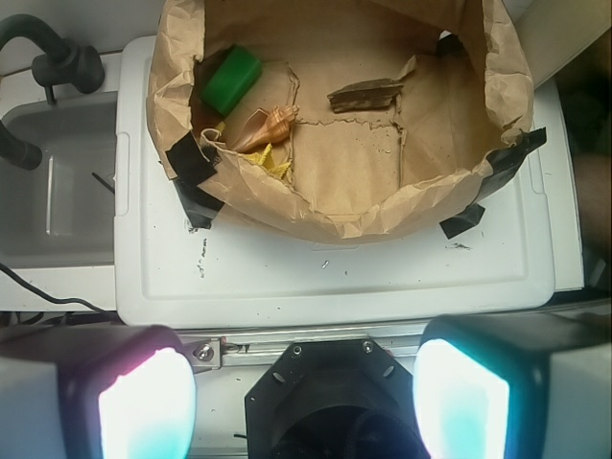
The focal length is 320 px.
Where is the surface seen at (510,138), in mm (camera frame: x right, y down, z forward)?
(127, -57, 194)

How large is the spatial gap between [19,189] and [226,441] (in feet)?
1.08

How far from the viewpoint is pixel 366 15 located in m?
0.29

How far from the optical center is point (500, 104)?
20.5 centimetres

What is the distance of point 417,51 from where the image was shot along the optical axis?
0.31 metres

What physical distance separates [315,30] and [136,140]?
20.4cm

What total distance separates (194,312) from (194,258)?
50 millimetres

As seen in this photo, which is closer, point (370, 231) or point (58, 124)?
point (370, 231)

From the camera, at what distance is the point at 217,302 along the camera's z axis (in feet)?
0.94

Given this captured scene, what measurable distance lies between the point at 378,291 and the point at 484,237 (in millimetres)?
113

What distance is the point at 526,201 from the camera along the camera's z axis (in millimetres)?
301

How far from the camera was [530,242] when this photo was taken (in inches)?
11.67

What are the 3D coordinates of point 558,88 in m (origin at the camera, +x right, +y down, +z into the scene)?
(0.264, -0.147, 0.314)

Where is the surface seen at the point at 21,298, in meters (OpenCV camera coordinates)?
(-0.288, 0.070, 0.286)

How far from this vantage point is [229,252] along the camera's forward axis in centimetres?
29.1

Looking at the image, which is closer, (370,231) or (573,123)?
(370,231)

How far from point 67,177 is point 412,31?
37.5cm

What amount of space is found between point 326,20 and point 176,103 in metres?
0.20

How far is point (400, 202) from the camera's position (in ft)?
0.64

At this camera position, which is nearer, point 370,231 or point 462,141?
point 370,231

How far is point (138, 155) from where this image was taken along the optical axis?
0.30 m
